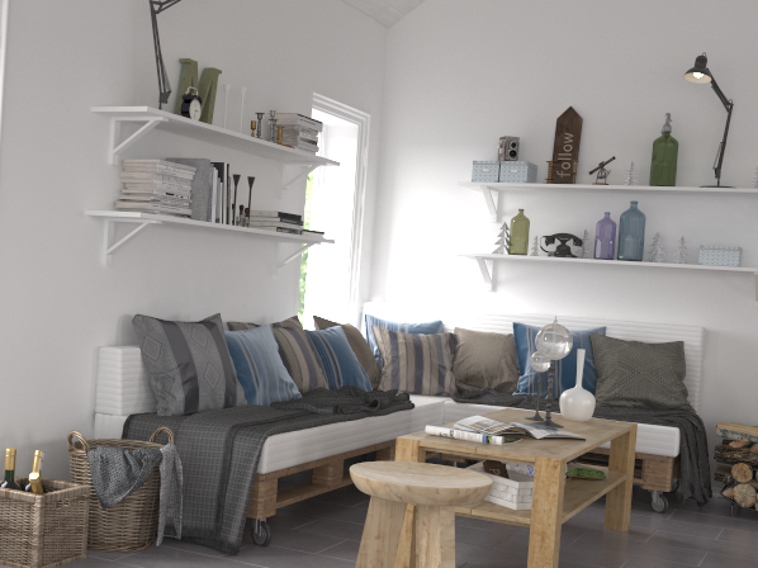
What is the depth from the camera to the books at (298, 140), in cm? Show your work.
Edges: (274, 139), (317, 145)
True span across the line of sight ~ 22.3 cm
Span in pixels = sqrt((317 - 274)**2 + (145 - 139)**2) = 43 px
Focal length ~ 1120 px
Depth = focal length * true span / span in pixels = 1120 * 22.3 / 43 = 580.8 cm
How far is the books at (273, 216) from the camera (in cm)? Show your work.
Edges: (249, 213), (303, 219)
True span across the line of sight ~ 26.9 cm
Span in pixels = sqrt((303 - 249)**2 + (219 - 213)**2) = 54 px
Depth = focal length * true span / span in pixels = 1120 * 26.9 / 54 = 557.9 cm
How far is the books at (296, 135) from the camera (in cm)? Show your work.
Edges: (276, 134), (318, 140)
True span across the line of sight ~ 22.2 cm
Span in pixels = sqrt((318 - 276)**2 + (140 - 134)**2) = 42 px
Depth = focal length * true span / span in pixels = 1120 * 22.2 / 42 = 592.0 cm
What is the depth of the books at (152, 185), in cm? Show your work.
Edges: (122, 184), (191, 187)
True span across the line of sight ~ 29.1 cm
Span in pixels = sqrt((191 - 122)**2 + (187 - 184)**2) = 69 px
Depth = focal length * true span / span in pixels = 1120 * 29.1 / 69 = 472.3 cm
